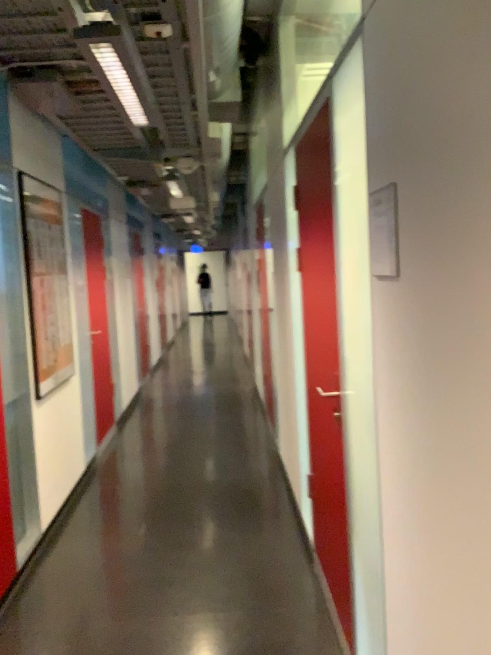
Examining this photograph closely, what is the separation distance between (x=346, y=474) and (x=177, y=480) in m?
2.90

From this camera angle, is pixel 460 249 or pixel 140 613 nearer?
pixel 460 249

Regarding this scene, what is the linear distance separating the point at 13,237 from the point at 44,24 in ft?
5.38

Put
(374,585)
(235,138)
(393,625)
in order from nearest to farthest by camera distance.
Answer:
(393,625)
(374,585)
(235,138)

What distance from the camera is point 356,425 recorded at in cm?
202

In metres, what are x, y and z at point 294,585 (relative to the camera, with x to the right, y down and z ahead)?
(0.23, 1.24, 3.21)

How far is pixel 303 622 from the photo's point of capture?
9.44 feet

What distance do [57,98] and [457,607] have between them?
2603mm

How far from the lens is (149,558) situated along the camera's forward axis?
11.9ft

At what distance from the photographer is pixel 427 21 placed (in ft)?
4.04

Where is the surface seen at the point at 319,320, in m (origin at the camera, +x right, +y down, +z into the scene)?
(0.33, -0.03, 3.00)

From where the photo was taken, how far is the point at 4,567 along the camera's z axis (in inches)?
113

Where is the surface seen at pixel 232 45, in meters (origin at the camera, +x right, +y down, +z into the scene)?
(-0.05, -1.21, 2.83)

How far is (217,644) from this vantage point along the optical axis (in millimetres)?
2749

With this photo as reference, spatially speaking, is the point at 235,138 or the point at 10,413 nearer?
the point at 10,413

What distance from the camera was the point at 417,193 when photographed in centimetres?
134

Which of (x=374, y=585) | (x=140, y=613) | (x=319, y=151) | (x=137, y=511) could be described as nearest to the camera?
(x=374, y=585)

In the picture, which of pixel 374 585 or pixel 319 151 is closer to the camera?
pixel 374 585

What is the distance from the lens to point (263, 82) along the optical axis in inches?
155

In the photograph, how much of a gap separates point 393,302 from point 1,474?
207cm

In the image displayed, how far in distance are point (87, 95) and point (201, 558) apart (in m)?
2.39

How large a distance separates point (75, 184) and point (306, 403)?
2606 mm

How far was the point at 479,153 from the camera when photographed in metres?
1.01
